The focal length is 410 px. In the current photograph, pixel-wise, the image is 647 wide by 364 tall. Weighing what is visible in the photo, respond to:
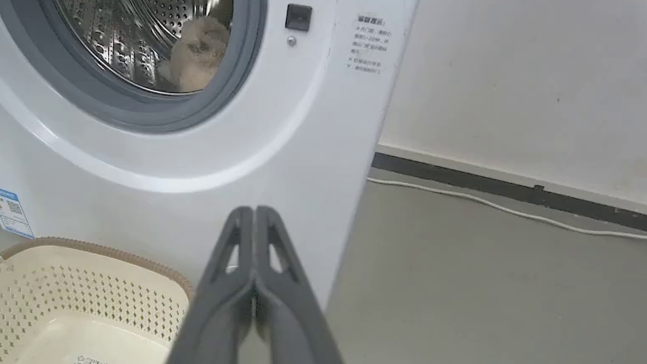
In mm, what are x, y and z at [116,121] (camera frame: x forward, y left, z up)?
(487, 262, 79)

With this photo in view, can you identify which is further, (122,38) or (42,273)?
(122,38)

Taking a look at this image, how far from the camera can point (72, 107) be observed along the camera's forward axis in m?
0.490

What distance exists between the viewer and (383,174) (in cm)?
104.0

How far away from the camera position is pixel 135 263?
1.724 ft

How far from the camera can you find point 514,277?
84.7cm

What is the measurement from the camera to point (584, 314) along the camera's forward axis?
0.801m

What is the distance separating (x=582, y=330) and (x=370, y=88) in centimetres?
64.8

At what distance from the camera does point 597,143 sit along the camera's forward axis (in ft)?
3.069

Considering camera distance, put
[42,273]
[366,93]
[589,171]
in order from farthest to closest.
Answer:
[589,171] → [42,273] → [366,93]

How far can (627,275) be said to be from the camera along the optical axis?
0.902 metres

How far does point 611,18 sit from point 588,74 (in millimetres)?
102

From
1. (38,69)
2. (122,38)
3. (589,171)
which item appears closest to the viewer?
(38,69)

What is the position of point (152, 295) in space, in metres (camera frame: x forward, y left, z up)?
(0.548, 0.242, -0.162)

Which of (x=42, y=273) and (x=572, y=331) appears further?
(x=572, y=331)

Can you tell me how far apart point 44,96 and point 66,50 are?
0.069 m

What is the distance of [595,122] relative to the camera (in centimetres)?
91.1

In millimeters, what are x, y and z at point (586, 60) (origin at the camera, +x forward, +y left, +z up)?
(851, -477, 223)

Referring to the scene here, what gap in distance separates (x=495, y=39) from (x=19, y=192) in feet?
2.942

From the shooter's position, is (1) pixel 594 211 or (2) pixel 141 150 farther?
(1) pixel 594 211

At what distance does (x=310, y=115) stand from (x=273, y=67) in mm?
60

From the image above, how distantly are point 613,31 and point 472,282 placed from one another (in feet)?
1.672

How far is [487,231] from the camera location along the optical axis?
0.944m
